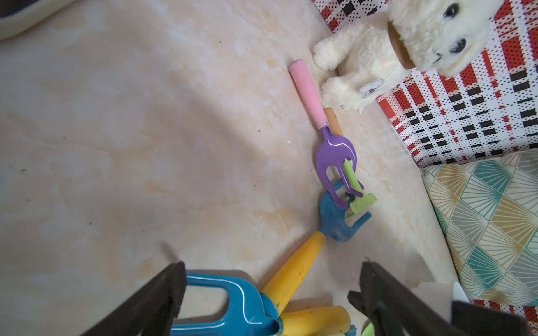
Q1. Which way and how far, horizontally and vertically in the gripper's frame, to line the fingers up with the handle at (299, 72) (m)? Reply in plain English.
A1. To line the gripper up with the handle at (299, 72) in its own frame, it should move 0.042 m to the right and 0.077 m up.

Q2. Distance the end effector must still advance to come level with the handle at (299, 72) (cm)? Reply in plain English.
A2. The forward offset of the handle at (299, 72) from the gripper's fingertips along the gripper's axis is 24.9 cm.

